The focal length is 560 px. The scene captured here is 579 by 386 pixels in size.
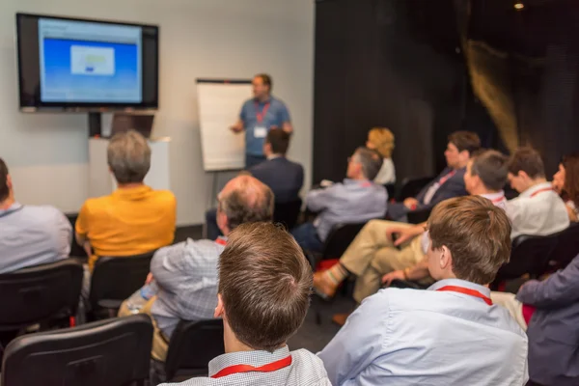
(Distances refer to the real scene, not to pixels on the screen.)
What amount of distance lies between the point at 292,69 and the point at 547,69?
3.38m

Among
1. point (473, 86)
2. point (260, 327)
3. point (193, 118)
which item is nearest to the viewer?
point (260, 327)

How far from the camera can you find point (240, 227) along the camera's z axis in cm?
127

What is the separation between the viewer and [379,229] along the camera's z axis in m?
3.64

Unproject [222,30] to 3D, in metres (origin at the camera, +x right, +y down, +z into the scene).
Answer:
(-0.81, -1.96, 6.73)

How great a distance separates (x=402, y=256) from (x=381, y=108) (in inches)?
140

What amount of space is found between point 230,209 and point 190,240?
0.65 ft

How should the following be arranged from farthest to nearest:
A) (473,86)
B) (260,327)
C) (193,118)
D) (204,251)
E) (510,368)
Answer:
(193,118), (473,86), (204,251), (510,368), (260,327)

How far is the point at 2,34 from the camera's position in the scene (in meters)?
5.30

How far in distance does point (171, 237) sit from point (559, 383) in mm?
2041

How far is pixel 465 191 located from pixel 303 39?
13.4ft

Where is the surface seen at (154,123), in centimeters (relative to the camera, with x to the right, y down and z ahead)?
(-153, -80, 638)

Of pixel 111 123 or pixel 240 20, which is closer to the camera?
pixel 111 123

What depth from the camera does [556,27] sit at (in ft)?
16.0

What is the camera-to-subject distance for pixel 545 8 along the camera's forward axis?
493 cm

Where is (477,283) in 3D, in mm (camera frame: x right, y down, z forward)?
(557, 268, 1660)

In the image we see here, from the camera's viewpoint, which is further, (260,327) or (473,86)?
(473,86)

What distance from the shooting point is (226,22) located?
22.1 feet

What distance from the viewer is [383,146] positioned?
5859 millimetres

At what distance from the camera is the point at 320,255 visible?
3922 millimetres

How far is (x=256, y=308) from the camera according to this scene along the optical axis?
110cm

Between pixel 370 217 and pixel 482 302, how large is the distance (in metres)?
2.49

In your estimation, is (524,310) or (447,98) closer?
(524,310)
